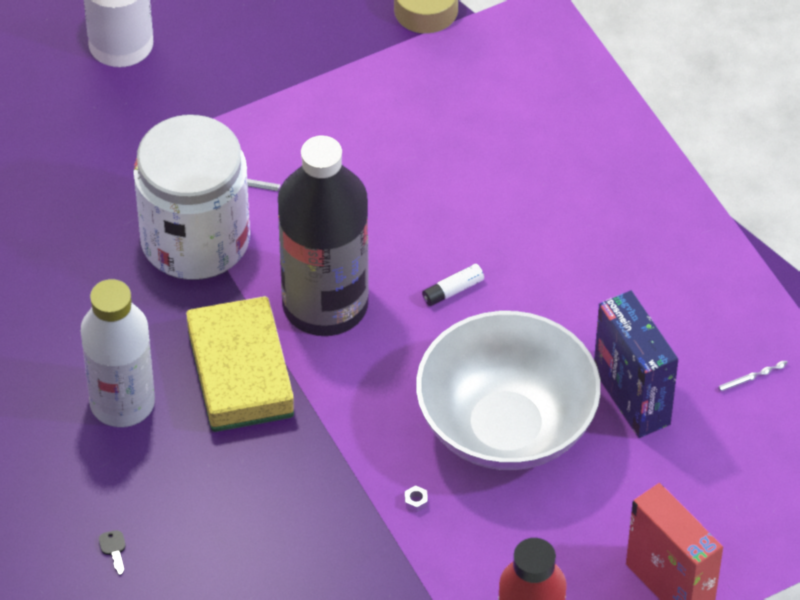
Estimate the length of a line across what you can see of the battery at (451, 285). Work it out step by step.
Actual span ≈ 5.3 cm
Edges: (424, 299), (481, 271)
Span in pixels = √((481 - 424)² + (299 - 271)²) = 64 px
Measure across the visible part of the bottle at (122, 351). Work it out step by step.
Actual span ≈ 4.9 cm
Edges: (84, 356), (149, 349)
Span in pixels = √((149 - 84)² + (356 - 349)²) = 65 px
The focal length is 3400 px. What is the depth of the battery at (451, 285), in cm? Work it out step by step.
Distance from the camera = focal length × actual span / span in pixels = 3400 × 5.3 / 64 = 281.6 cm
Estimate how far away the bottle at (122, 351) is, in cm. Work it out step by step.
Distance from the camera = focal length × actual span / span in pixels = 3400 × 4.9 / 65 = 256.3 cm
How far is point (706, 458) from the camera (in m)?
2.616
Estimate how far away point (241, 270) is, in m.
2.721
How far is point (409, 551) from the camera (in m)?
2.565
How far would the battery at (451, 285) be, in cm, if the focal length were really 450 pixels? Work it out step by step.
Distance from the camera = focal length × actual span / span in pixels = 450 × 5.3 / 64 = 37.3 cm
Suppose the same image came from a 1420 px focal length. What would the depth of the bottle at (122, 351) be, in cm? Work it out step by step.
Distance from the camera = focal length × actual span / span in pixels = 1420 × 4.9 / 65 = 107.0 cm
